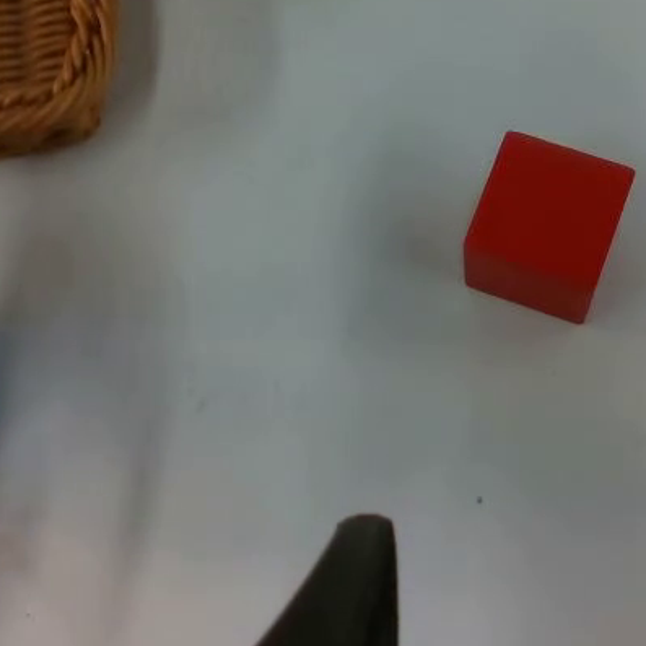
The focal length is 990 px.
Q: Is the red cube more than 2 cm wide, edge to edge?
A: yes
